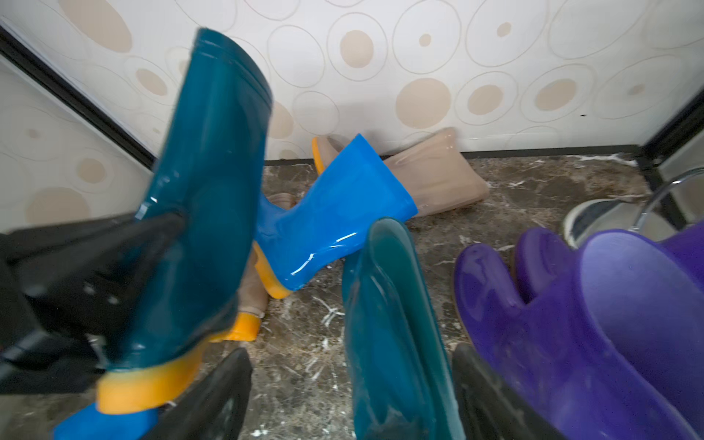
Work out how far the spot at pixel [320, 382] is from the camera's viewpoint.
[1] 10 inches [2] 6 inches [3] 15 inches
[3]
Between the spot at pixel [320, 382] and the spot at pixel [603, 291], how far is it?
[1] 8 inches [2] 14 inches [3] 4 inches [4] 2 inches
[2]
Is the spot at pixel [443, 109] or is the spot at pixel [248, 115] the farther one from the camera?
[1] the spot at pixel [443, 109] [2] the spot at pixel [248, 115]
[1]
Tell me the distance from the camera to the spot at pixel [243, 109].
[1] 2 inches [2] 8 inches [3] 1 inch [4] 4 inches
[2]
